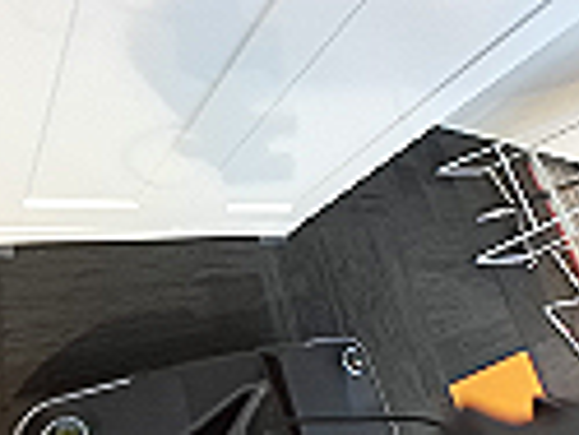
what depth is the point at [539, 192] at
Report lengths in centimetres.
Estimated at 241.6 centimetres.
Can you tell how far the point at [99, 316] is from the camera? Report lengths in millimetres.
Estimated at 952 millimetres.
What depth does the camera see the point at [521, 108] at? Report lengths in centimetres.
Its depth is about 210.7 centimetres.
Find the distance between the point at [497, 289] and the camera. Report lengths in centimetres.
Roughly 196.0 centimetres.
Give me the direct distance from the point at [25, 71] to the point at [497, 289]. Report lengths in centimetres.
That's roughly 203.5 centimetres.
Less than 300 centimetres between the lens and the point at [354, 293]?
yes
